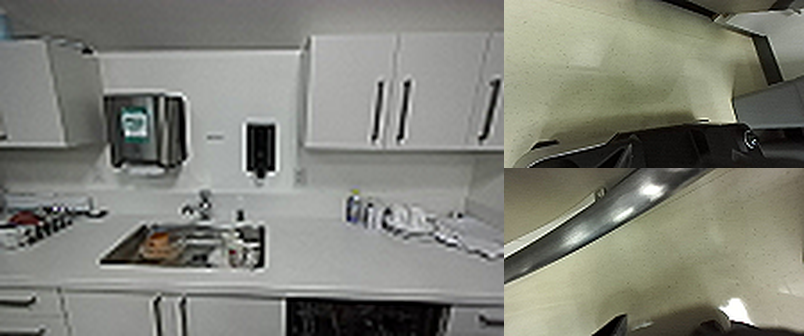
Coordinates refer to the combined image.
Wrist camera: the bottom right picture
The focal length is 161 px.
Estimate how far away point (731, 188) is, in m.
0.66
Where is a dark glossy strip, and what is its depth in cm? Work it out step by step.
Location: (606, 216)
Endpoints: (593, 205), (609, 231)
Apparent size = √((609 − 593)² + (231 − 205)²) = 31 px
Actual size ≈ 5.7 cm
Depth = focal length × actual size ÷ apparent size = 161 × 5.7 ÷ 31 = 29.6 cm
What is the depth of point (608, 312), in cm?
85.2
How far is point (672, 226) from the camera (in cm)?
74.5
